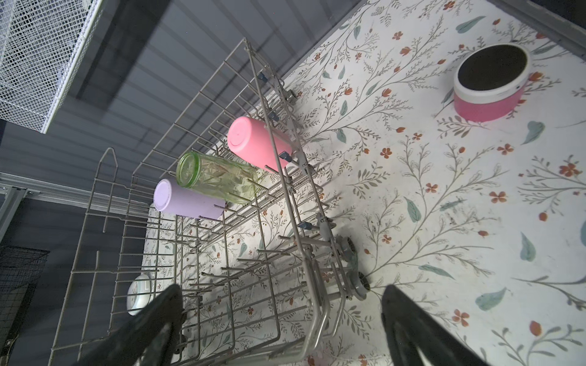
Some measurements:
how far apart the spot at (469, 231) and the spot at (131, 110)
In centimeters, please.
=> 75.8 centimeters.
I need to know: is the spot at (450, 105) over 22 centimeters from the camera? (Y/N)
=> Y.
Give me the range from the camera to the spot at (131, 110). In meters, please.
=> 0.573 meters.
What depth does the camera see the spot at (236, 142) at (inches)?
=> 13.4 inches.
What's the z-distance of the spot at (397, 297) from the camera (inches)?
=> 3.2 inches.
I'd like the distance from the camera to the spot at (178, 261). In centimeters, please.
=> 62.3 centimeters.
